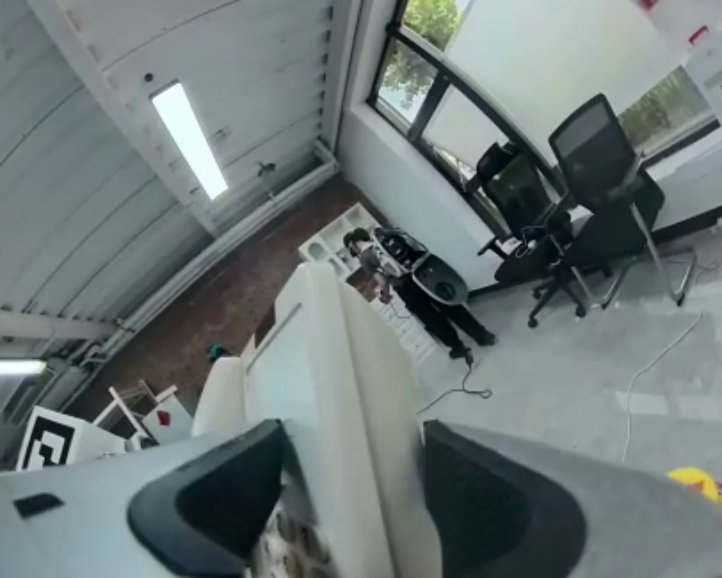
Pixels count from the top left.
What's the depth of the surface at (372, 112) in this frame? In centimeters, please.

It's about 274 centimeters away.

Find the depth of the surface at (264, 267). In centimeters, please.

Depth: 333 centimeters.

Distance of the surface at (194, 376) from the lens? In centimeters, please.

It's 291 centimeters away.

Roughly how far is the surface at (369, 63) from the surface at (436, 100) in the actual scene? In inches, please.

Straight line: 30 inches.

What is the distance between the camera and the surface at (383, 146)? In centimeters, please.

277 centimeters from the camera.

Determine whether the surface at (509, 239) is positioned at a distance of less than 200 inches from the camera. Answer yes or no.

yes

